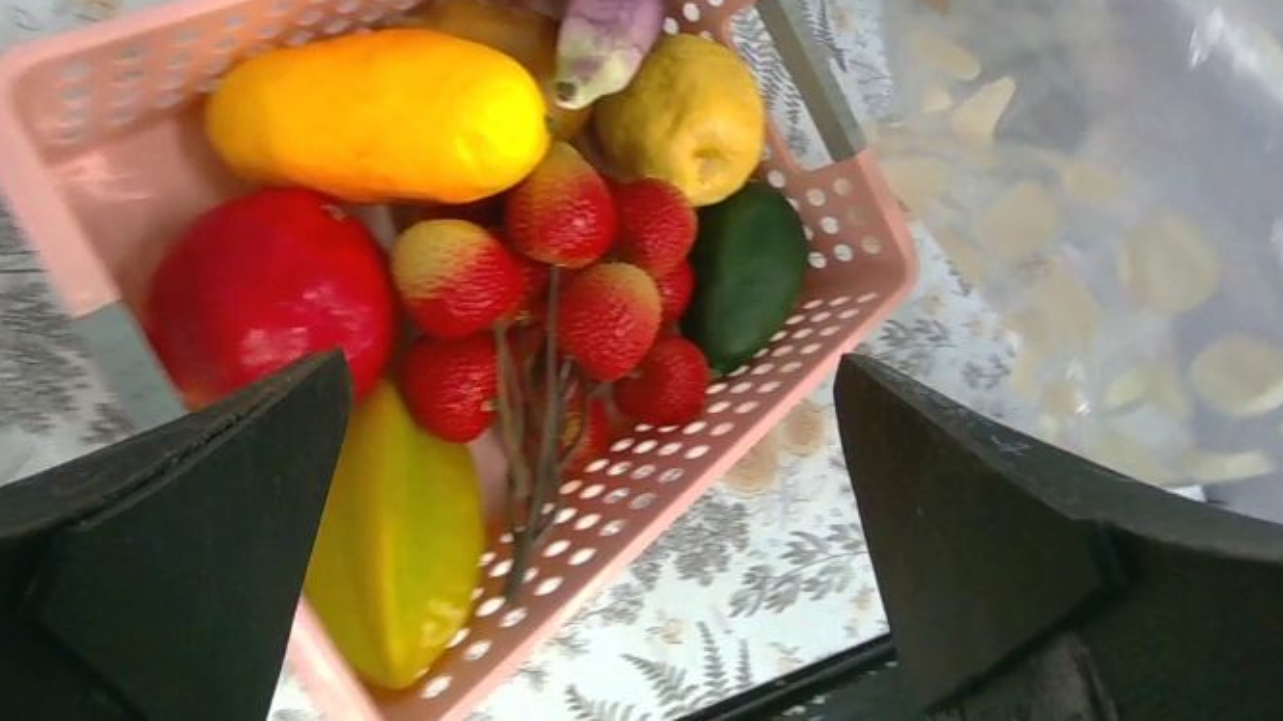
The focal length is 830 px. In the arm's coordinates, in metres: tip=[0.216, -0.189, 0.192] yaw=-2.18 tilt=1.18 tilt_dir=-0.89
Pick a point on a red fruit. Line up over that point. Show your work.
Red fruit: pixel (269, 288)
Going straight down, the gripper lands at: (313, 410)
Offset right in the image ~ -0.033 m
Offset up in the image ~ 0.030 m
Image right, in the arm's axes = (cos(yaw), sin(yaw)) = (cos(-2.18), sin(-2.18)) = (-0.572, -0.820)
Image up, in the arm's axes = (-sin(yaw), cos(yaw)) = (0.820, -0.572)
Move = offset right * image right + offset up * image up = -0.033 * (-0.572, -0.820) + 0.030 * (0.820, -0.572) = (0.043, 0.010) m
New position = tip + move = (0.216, -0.189) + (0.043, 0.010) = (0.259, -0.179) m
Distance to move = sqrt(0.043**2 + 0.010**2) = 0.044 m
Already lined up (within 0.02 m)? 0.044 >= 0.02, so no
